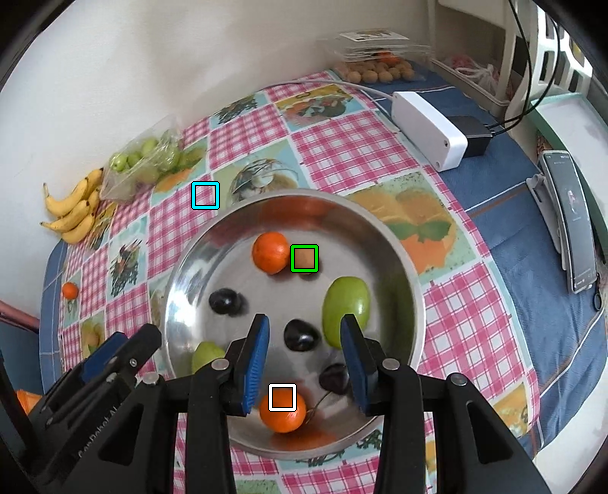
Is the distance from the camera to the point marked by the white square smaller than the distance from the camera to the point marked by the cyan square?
Yes
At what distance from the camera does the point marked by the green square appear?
19.7 cm
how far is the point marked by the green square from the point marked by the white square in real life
11.5 cm
